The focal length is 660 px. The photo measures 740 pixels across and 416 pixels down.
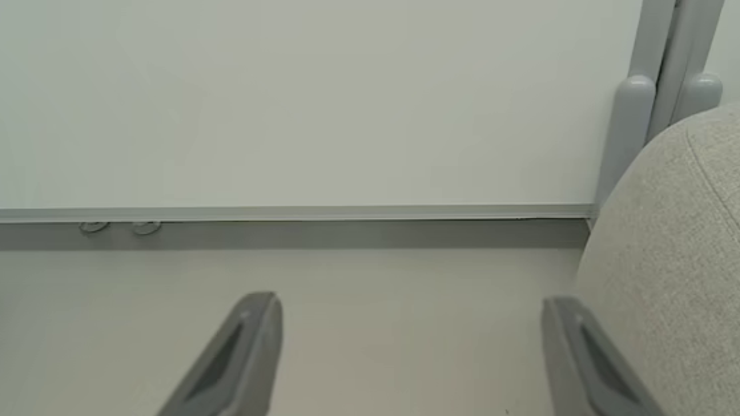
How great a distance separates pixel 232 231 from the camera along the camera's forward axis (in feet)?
2.837

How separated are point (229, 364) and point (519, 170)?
2.186 feet

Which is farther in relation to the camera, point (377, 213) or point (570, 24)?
point (377, 213)

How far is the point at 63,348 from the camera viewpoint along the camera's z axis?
0.710 meters

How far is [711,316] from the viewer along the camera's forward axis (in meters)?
0.301

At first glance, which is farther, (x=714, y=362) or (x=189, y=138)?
(x=189, y=138)

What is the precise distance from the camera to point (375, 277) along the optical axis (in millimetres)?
778

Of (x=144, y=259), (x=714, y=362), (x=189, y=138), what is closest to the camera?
(x=714, y=362)

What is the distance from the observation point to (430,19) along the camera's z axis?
0.640 m

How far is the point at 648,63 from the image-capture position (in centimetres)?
65.3

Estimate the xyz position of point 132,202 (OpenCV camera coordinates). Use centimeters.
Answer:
(-28.0, -0.5, 77.8)

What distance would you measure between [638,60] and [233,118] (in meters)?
0.418

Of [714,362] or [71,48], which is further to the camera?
[71,48]

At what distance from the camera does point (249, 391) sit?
0.294 ft

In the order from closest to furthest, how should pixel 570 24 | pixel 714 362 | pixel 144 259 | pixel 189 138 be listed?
1. pixel 714 362
2. pixel 570 24
3. pixel 189 138
4. pixel 144 259

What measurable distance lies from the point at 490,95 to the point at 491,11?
0.085 meters

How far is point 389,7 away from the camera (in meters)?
0.635

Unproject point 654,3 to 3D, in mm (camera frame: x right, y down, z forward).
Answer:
(268, -193, 623)

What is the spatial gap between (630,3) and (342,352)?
1.466 feet

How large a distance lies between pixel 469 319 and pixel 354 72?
0.292 m

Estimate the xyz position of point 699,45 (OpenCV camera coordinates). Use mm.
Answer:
(322, -158, 640)

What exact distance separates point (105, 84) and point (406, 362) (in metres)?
0.426

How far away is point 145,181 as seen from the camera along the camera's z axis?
75.9cm
